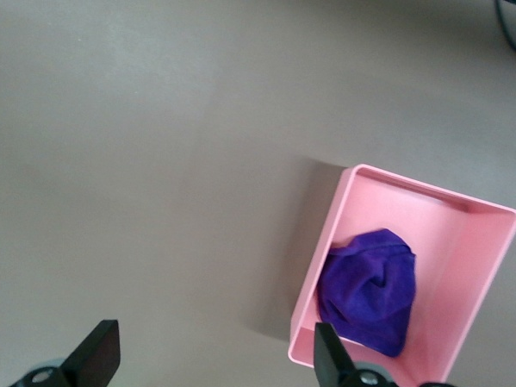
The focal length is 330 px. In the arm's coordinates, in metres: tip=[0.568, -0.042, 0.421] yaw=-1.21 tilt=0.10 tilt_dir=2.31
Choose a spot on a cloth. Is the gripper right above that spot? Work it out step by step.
Cloth: pixel (367, 286)
Where the gripper would land: (255, 205)
Offset right in the picture ≈ 0.186 m
Offset up in the picture ≈ -0.131 m
Picture right, in the arm's axes = (cos(yaw), sin(yaw)) = (cos(-1.21), sin(-1.21)) = (0.353, -0.936)
Picture up, in the arm's axes = (-sin(yaw), cos(yaw)) = (0.936, 0.353)
Move = offset right × picture right + offset up × picture up = 0.186 × (0.353, -0.936) + (-0.131) × (0.936, 0.353) = (-0.057, -0.220) m
Goal = tip + move = (0.568, -0.042) + (-0.057, -0.220) = (0.511, -0.262) m
Length of the move = √((-0.057)² + (-0.220)²) = 0.227 m
Lined up (within 0.02 m)? 0.227 ≥ 0.02, so no
